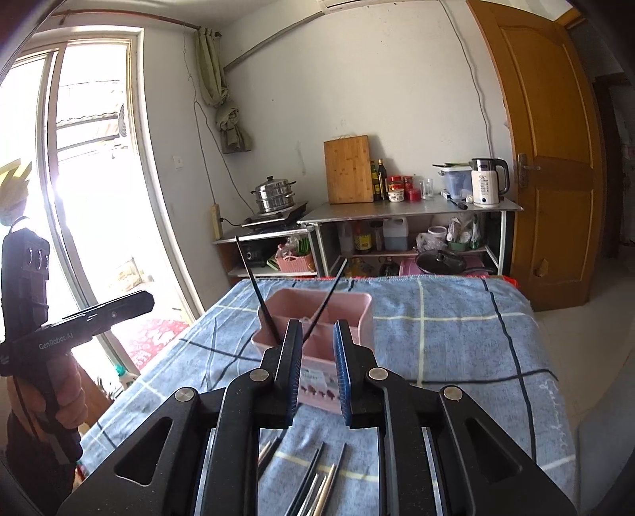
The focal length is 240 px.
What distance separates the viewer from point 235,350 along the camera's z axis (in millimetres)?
454

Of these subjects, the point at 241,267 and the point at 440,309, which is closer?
the point at 440,309

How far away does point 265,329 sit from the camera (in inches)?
13.14

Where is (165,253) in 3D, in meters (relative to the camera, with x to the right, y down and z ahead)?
(-0.921, -0.083, 1.295)

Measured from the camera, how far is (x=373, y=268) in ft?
5.525

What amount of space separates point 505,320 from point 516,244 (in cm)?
104.0

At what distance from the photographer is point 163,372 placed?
1.351ft

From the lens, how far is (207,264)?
1.504 meters

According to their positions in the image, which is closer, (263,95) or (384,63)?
(384,63)

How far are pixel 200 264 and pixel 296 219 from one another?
2.242 feet

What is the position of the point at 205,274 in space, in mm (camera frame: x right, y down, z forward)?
(-722, 49, 1489)

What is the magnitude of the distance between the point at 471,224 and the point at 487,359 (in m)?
1.260

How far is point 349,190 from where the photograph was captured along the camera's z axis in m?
1.521

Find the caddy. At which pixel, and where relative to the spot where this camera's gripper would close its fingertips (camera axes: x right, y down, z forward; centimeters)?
[347,307], offset (4.1, 1.8, 19.1)

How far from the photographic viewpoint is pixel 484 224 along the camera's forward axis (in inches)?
49.45

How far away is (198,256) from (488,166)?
1707mm

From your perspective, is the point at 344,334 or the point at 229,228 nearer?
the point at 344,334

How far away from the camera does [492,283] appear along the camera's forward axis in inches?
17.47
